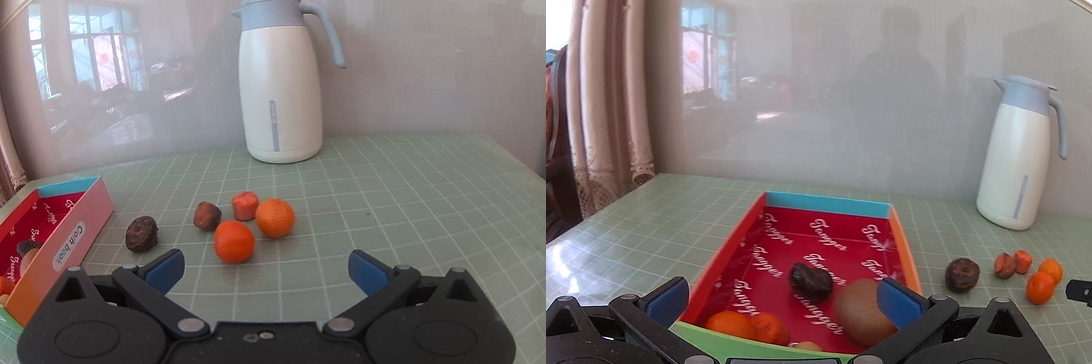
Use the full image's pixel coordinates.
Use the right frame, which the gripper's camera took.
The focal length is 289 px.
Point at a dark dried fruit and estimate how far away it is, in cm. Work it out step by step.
Location: (810, 280)
Endpoints: (805, 299), (815, 267)
Span in pixels = sqrt((815 - 805)^2 + (299 - 267)^2) = 34 px
Real span: about 3.2 cm
Distance = focal length * real span / span in pixels = 289 * 3.2 / 34 = 27.2 cm
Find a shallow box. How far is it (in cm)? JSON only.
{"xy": [904, 248], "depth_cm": 25.9}
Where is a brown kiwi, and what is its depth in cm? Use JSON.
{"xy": [863, 312], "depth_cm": 20.6}
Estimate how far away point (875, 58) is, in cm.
47.5
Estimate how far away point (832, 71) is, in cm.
50.8
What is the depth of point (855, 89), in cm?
51.0
